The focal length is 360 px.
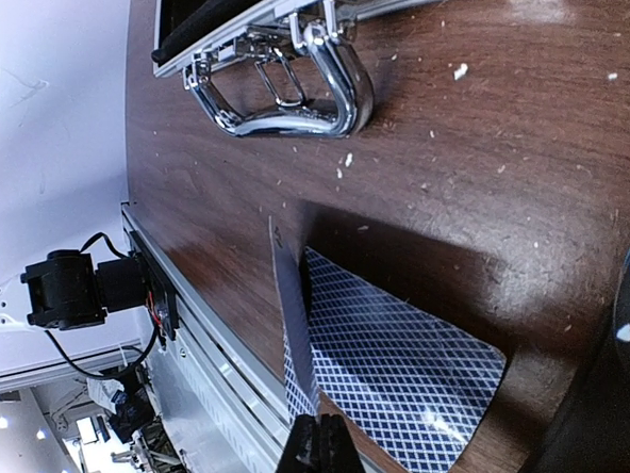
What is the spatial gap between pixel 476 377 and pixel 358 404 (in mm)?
51

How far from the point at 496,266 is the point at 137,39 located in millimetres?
455

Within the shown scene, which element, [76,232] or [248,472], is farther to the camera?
[76,232]

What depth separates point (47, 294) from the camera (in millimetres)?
306

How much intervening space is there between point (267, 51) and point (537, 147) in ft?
0.317

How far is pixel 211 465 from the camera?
1.302 ft

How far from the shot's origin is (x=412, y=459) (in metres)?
0.105

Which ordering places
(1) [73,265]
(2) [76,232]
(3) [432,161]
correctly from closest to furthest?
(3) [432,161] < (1) [73,265] < (2) [76,232]

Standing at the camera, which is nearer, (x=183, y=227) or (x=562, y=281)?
(x=562, y=281)

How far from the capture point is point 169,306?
342mm

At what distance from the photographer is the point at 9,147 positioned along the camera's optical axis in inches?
16.25

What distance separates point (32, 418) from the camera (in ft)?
9.394

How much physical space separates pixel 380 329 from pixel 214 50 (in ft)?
0.411

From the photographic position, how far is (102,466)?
9.024 ft

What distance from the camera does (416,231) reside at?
10.5cm

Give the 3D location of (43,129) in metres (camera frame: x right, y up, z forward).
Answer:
(-0.425, 0.167, 0.437)

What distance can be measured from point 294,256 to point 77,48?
0.531 metres

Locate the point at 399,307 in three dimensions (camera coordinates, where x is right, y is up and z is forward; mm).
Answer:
(26, -22, 108)

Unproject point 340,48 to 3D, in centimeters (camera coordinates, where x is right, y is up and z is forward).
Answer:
(0.7, 4.9, 8.6)

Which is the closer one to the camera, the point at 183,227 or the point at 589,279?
the point at 589,279

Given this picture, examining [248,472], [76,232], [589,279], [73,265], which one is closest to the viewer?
[589,279]

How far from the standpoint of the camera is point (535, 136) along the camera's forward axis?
0.071m

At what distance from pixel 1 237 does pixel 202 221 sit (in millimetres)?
490
